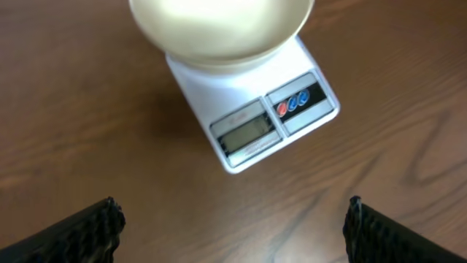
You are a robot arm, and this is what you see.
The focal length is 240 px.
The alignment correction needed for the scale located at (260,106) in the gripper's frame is 3cm right and 2cm down.
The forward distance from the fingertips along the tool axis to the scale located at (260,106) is 18cm.
